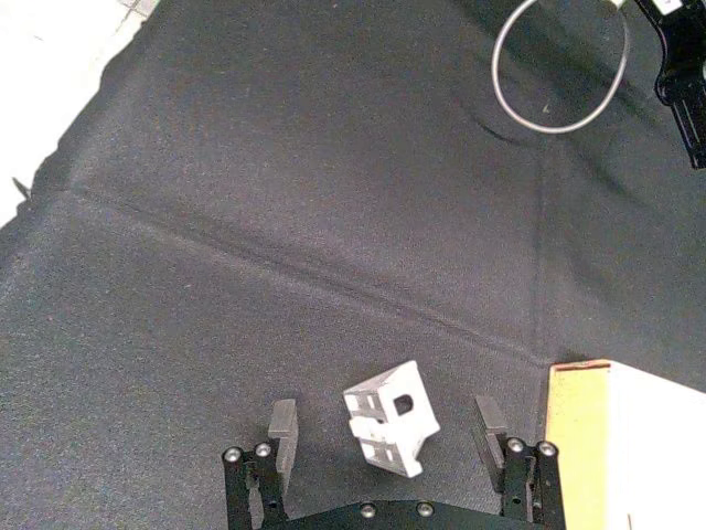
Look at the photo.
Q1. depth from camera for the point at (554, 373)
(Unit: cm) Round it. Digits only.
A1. 26

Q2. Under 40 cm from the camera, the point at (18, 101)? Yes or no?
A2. no

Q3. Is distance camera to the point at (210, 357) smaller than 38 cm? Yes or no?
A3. yes

